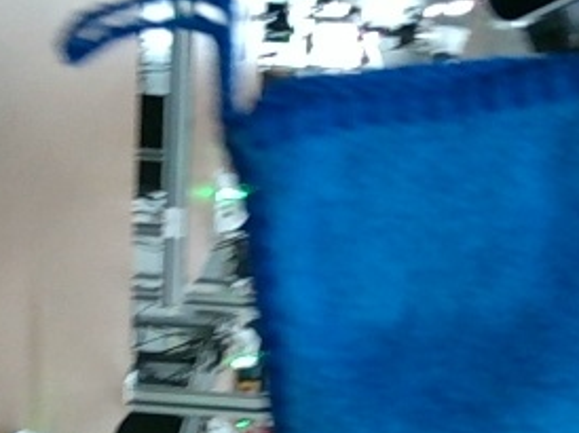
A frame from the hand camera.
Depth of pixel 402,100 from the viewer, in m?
The depth is 0.127 m.
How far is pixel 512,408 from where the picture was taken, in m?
The depth is 0.138 m.
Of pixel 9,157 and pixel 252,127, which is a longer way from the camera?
Farther: pixel 9,157
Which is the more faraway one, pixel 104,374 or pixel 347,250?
pixel 104,374
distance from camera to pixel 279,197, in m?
The camera is 0.127 m from pixel 279,197.
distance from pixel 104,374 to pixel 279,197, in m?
The distance is about 1.338 m.
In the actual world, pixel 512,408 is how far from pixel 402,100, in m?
They're about 0.056 m apart.
